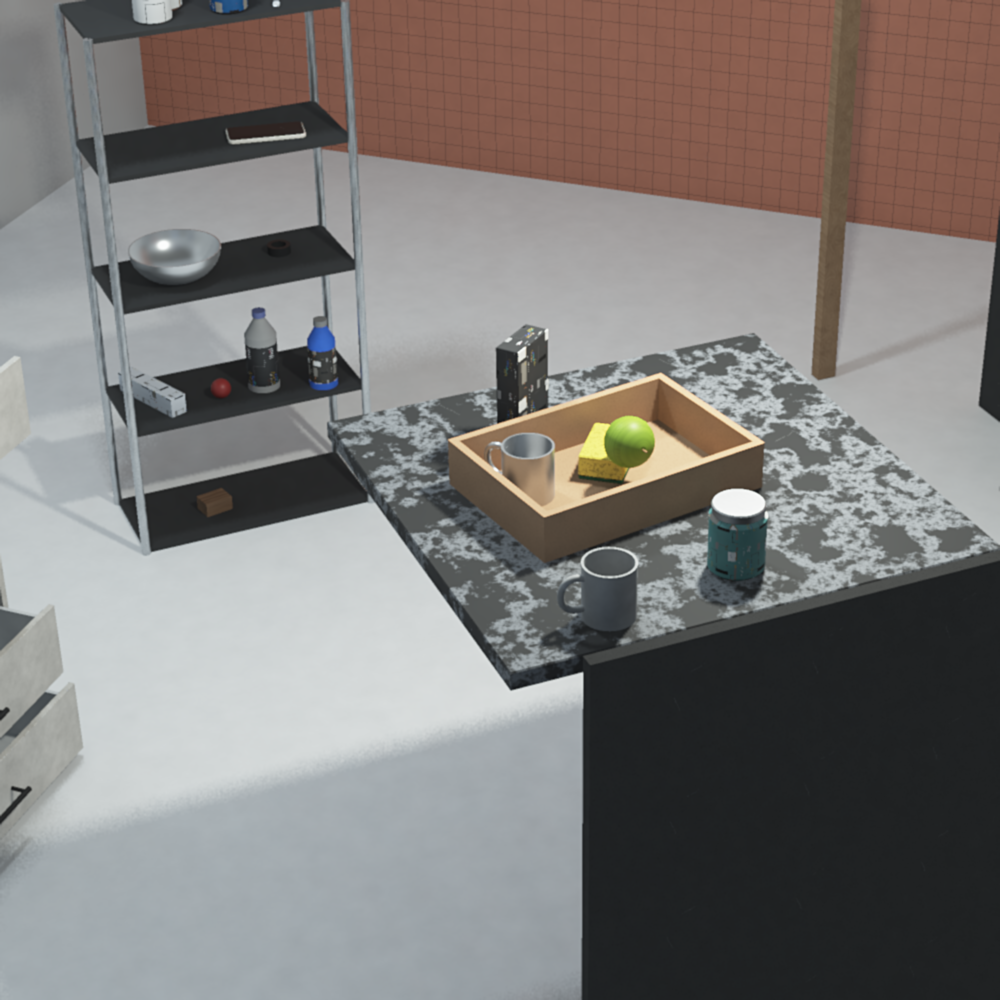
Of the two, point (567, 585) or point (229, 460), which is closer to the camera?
point (567, 585)

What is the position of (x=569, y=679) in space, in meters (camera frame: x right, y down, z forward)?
(0.137, 0.354, 4.397)

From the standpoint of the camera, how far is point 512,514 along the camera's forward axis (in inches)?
123.76

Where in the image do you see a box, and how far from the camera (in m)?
(522,373), 3.293 m

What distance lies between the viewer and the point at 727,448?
329.9 centimetres

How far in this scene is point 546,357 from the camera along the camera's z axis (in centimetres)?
334.9

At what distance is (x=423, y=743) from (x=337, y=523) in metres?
0.832

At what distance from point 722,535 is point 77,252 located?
355.8 cm

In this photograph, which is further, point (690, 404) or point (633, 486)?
point (690, 404)

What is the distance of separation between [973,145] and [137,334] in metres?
2.295

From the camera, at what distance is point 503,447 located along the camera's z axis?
126.74 inches

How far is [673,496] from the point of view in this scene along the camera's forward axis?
10.434 ft

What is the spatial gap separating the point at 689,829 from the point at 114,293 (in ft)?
7.134

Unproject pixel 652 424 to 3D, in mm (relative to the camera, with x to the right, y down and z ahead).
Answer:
(235, -116, 3432)

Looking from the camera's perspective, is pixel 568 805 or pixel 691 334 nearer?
pixel 568 805

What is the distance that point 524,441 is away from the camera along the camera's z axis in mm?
3250

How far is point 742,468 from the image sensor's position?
10.600 feet

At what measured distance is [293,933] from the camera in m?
3.776
